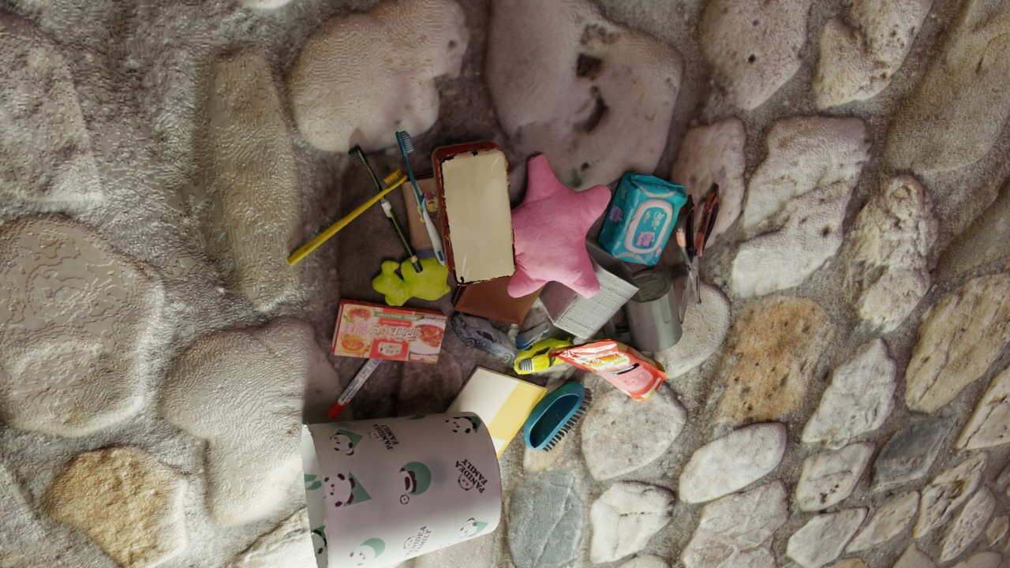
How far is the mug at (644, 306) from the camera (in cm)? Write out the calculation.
Opposite edges: (647, 269), (647, 353)
Real size ≈ 13.3 cm
Size in the image = 353 − 269 = 84 px
Focal length ≈ 720 px
Depth = focal length × real size ÷ size in the image = 720 × 13.3 ÷ 84 = 114.0 cm
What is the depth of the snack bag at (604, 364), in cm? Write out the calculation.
Opposite edges: (554, 349), (649, 399)
Real size ≈ 16.9 cm
Size in the image = √((649 − 554)² + (399 − 349)²) = 107 px
Depth = focal length × real size ÷ size in the image = 720 × 16.9 ÷ 107 = 113.7 cm
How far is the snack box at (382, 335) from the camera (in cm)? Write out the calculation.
Opposite edges: (335, 326), (442, 340)
Real size ≈ 15.1 cm
Size in the image = √((442 − 335)² + (340 − 326)²) = 108 px
Depth = focal length × real size ÷ size in the image = 720 × 15.1 ÷ 108 = 100.7 cm
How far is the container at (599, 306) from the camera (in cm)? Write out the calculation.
Opposite edges: (617, 259), (555, 326)
Real size ≈ 13.4 cm
Size in the image = √((617 − 555)² + (326 − 259)²) = 91 px
Depth = focal length × real size ÷ size in the image = 720 × 13.4 ÷ 91 = 106.0 cm
